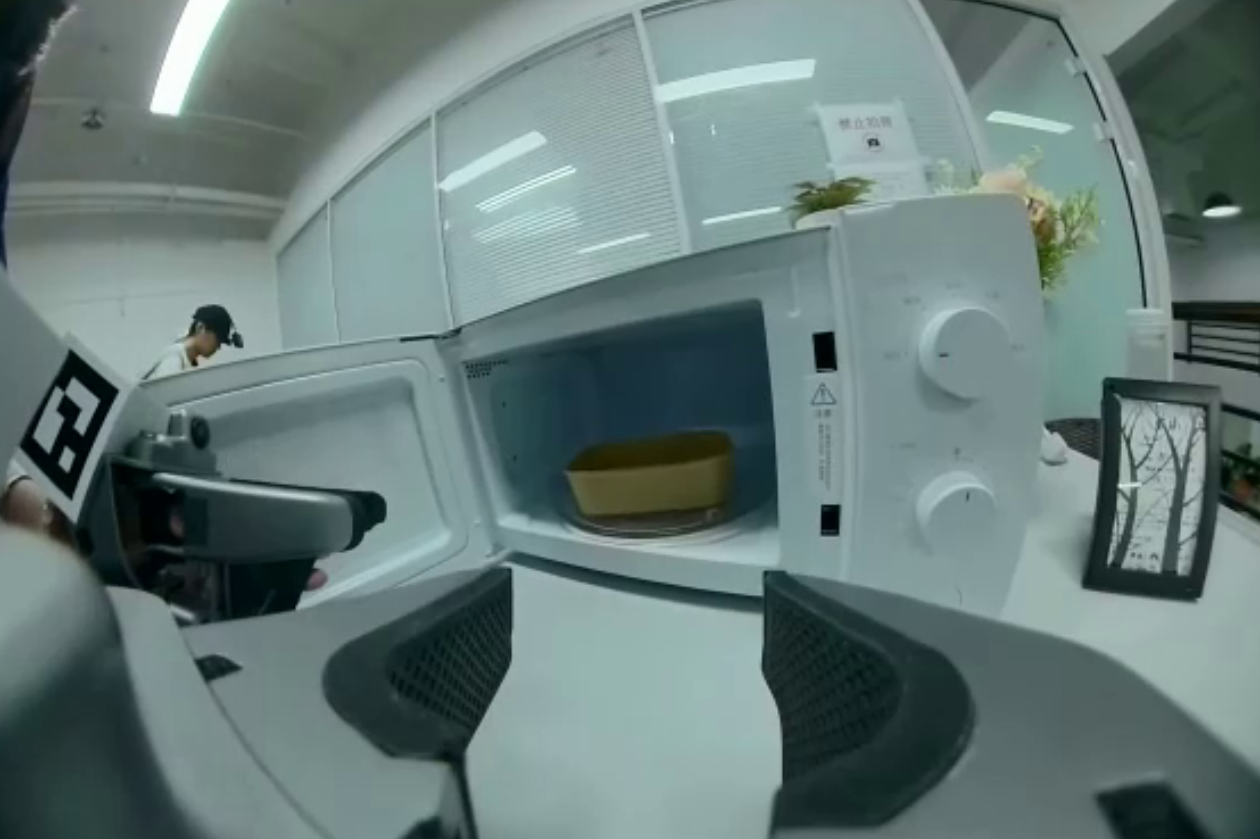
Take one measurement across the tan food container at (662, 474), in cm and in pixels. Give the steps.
Actual size ≈ 15.4 cm
Edge pixels: (570, 482), (733, 466)
Size in the image = √((733 − 570)² + (482 − 466)²) = 164 px
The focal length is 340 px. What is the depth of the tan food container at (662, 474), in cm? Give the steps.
Distance from the camera = focal length × actual size / size in the image = 340 × 15.4 / 164 = 31.9 cm
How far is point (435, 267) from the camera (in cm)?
144.6
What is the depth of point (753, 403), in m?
0.441
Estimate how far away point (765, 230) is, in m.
1.012
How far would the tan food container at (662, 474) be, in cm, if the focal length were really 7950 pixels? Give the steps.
Distance from the camera = focal length × actual size / size in the image = 7950 × 15.4 / 164 = 746.5 cm
